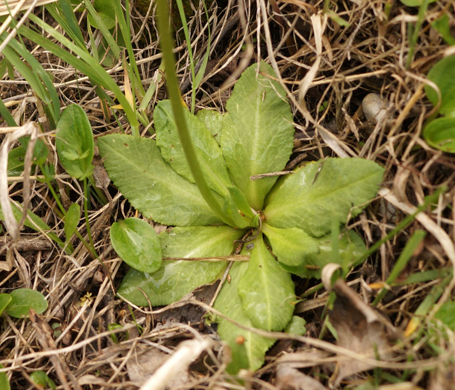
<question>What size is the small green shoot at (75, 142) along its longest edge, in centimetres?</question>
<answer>2.1 cm</answer>
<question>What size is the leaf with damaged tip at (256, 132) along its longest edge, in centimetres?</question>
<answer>4.3 cm</answer>
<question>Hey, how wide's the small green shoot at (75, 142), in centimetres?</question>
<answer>1.0 cm</answer>
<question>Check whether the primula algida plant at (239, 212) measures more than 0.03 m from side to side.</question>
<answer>Yes</answer>
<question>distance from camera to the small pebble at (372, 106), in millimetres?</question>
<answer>178 mm</answer>
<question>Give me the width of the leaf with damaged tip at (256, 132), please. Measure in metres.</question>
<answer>0.021 m</answer>
